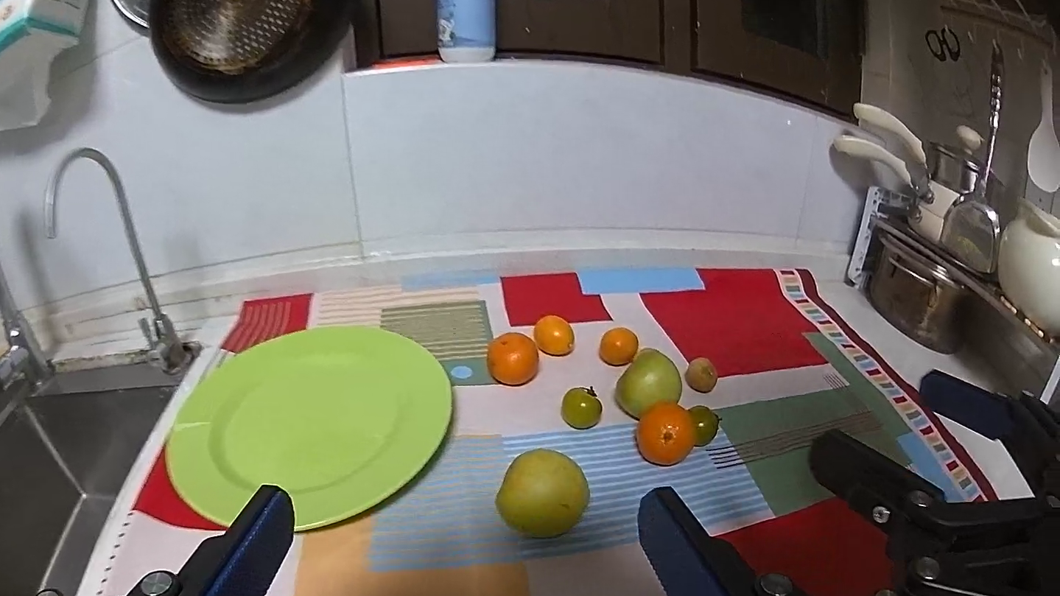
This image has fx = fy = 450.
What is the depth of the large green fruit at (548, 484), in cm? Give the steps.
Actual span: about 4.7 cm
Edges: (524, 533), (563, 454)
Span in the image = sqrt((563 - 524)^2 + (533 - 454)^2) = 88 px
Depth = focal length * actual span / span in the image = 450 * 4.7 / 88 = 24.0 cm
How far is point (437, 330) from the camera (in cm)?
43.2
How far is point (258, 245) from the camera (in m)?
0.47
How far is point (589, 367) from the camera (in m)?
0.38
